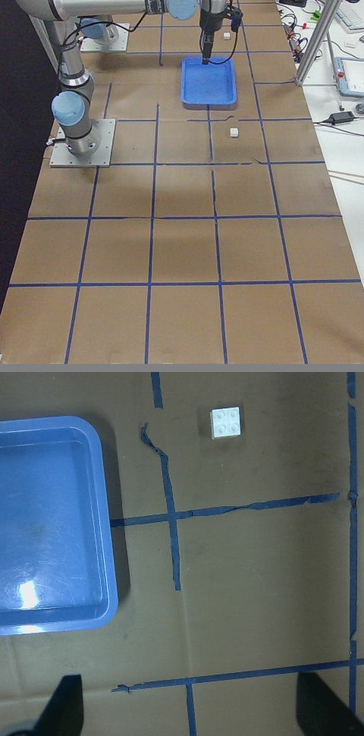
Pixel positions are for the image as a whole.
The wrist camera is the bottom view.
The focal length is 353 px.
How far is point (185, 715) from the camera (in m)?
0.523
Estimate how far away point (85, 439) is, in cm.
42.2
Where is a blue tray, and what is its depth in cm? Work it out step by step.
Location: (105, 525)
Opposite edges: (3, 421), (18, 633)
Span in the image = √((18 - 3)² + (633 - 421)²) = 213 px
Actual span ≈ 26.5 cm
Distance = focal length × actual span / span in the image = 353 × 26.5 / 213 = 43.9 cm
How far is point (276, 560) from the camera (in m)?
0.476
